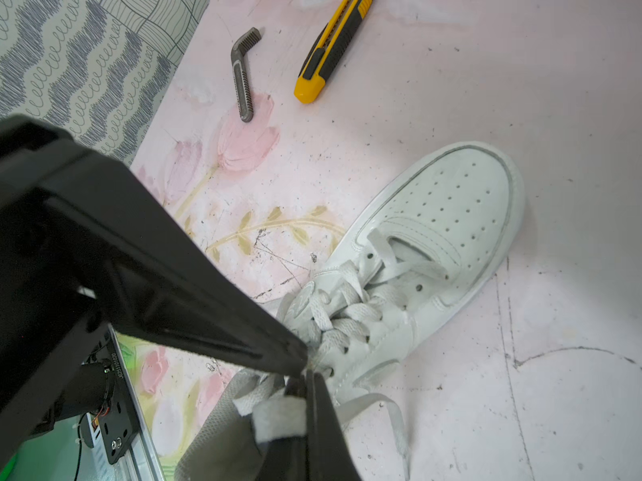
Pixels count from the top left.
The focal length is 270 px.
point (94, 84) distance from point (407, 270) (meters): 0.577
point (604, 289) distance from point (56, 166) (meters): 0.265
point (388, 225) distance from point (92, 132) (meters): 0.570
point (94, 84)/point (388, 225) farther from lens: point (94, 84)
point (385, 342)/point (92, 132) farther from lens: point (92, 132)
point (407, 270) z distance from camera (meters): 0.151
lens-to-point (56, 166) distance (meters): 0.064
